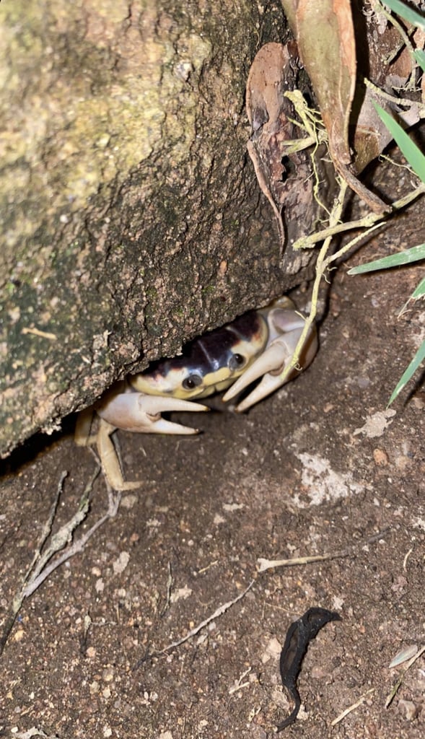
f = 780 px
Seen from the camera, which is farther off, the crab or the dry stick on ground at (x=319, y=557)?
The crab is the more distant one.
